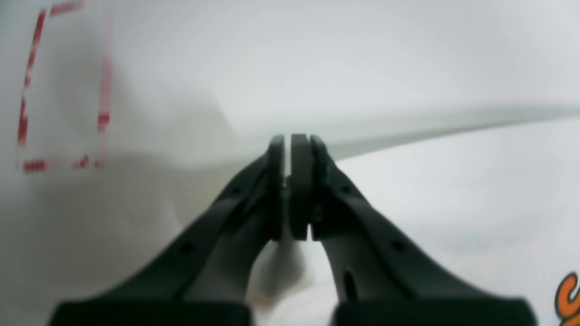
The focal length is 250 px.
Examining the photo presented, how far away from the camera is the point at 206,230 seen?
0.224 feet

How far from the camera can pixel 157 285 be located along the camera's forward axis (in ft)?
0.172

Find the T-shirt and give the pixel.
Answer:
[452, 204]

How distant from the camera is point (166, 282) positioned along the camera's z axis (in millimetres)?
53

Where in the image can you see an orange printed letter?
(568, 296)
